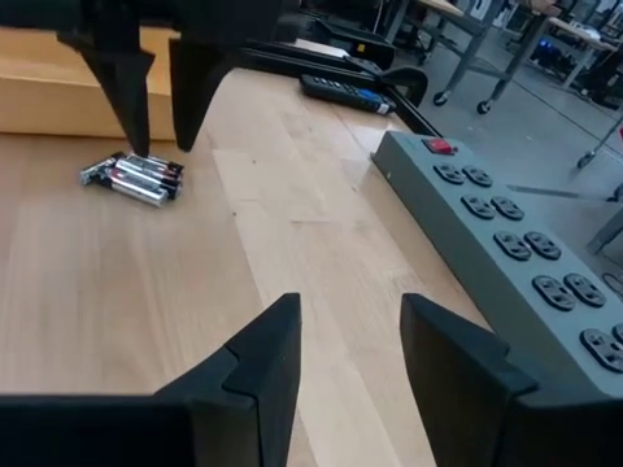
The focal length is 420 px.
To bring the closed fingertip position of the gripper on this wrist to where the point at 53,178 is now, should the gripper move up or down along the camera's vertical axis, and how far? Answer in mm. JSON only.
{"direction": "up", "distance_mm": 58}

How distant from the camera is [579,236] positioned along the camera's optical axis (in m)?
2.42

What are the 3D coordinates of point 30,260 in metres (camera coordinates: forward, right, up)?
(0.239, -0.162, -0.015)

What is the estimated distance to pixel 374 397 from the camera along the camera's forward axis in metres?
0.25

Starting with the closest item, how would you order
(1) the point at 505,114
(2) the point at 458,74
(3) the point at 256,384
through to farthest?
(3) the point at 256,384 < (2) the point at 458,74 < (1) the point at 505,114

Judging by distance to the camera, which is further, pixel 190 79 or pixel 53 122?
pixel 53 122

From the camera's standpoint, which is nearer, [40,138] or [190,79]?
[190,79]

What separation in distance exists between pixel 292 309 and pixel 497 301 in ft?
0.90

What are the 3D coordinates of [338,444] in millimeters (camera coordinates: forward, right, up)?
(217, 14, -110)

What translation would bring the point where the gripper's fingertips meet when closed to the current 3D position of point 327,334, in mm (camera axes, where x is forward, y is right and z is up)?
(161, 0, -46)

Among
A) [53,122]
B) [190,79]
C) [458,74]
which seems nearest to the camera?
[190,79]

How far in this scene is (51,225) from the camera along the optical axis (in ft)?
0.86

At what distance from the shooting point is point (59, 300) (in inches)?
8.94

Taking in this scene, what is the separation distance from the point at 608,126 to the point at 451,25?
2087 millimetres

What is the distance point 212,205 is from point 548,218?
8.526 feet

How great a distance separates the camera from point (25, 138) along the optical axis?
1.031 ft

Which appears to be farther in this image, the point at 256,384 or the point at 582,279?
the point at 582,279

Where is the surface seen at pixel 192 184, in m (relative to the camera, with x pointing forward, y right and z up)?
(0.339, -0.096, 0.039)

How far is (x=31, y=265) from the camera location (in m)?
0.24

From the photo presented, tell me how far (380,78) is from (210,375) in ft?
2.08

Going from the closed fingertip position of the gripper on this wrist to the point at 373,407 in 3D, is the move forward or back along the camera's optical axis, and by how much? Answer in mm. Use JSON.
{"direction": "forward", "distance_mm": 131}

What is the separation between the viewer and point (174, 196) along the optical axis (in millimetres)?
316

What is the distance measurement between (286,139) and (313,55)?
9.90 inches

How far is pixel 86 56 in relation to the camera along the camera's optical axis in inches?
8.64

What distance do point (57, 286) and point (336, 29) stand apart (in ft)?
7.61

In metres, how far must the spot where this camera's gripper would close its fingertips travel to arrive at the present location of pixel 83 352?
0.17

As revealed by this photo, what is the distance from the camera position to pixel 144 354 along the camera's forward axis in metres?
0.22
